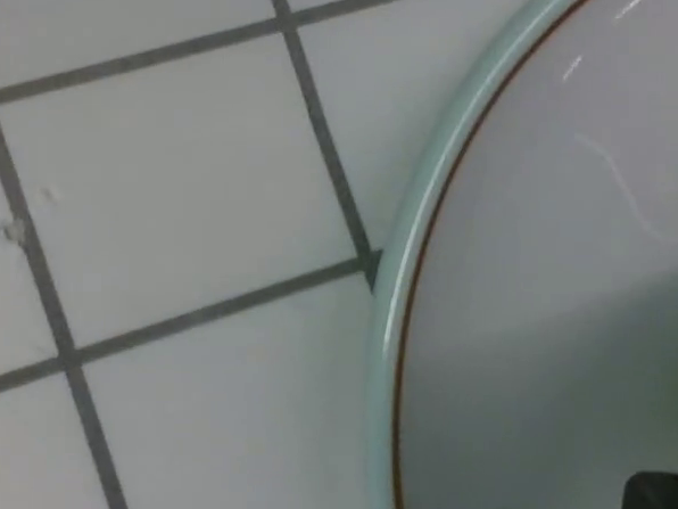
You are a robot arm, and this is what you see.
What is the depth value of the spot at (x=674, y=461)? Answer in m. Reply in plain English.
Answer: Approximately 0.153 m.
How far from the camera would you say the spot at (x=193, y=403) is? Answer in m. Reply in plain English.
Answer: The camera is 0.145 m from the spot at (x=193, y=403).
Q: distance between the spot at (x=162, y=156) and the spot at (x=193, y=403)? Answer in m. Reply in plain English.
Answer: Roughly 0.036 m in a straight line.
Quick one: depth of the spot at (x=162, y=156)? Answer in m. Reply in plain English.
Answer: About 0.150 m from the camera.
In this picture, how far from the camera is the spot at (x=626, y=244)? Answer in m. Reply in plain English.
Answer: Around 0.153 m.
